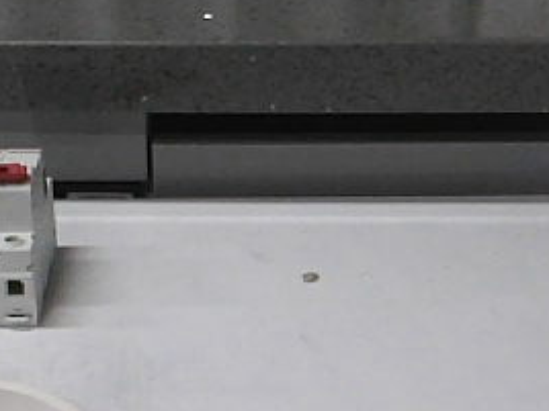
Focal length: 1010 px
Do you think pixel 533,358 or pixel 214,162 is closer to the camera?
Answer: Pixel 533,358.
